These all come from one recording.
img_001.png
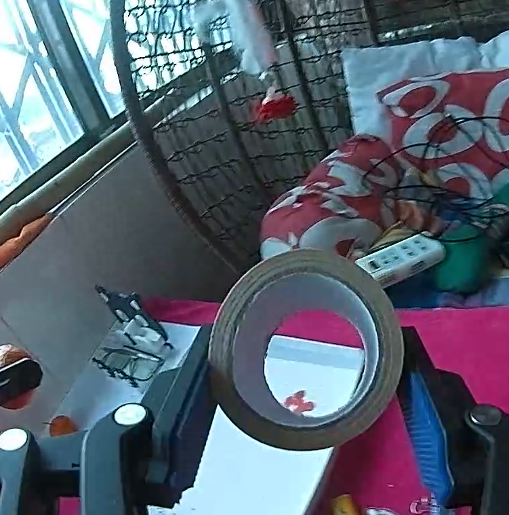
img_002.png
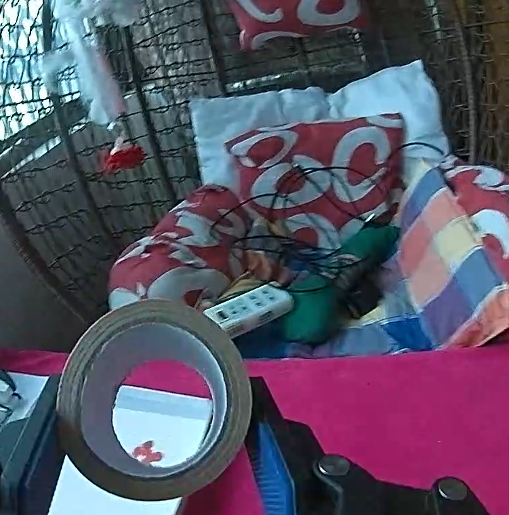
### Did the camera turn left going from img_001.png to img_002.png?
no

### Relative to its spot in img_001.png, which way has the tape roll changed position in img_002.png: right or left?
left

